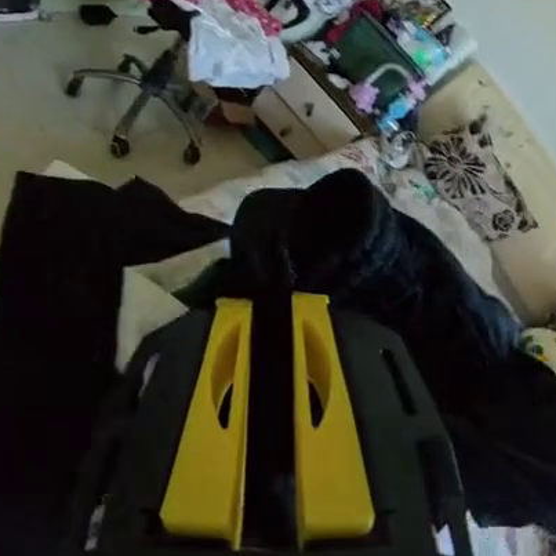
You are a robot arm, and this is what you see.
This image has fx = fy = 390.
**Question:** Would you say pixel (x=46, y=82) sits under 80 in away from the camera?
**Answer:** Yes.

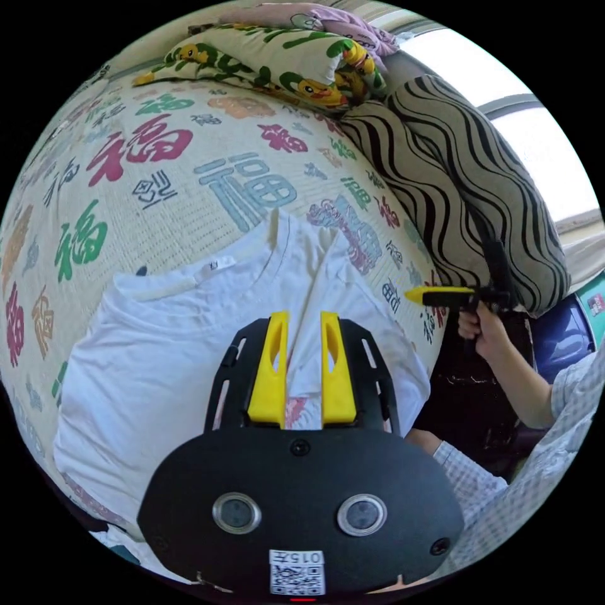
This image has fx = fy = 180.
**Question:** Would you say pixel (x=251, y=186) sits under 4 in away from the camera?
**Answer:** No.

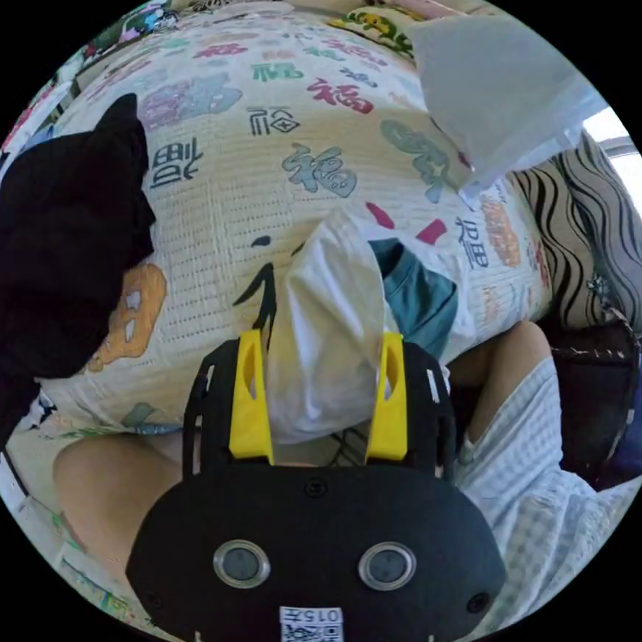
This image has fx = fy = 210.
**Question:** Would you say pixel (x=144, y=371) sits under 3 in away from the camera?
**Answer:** No.

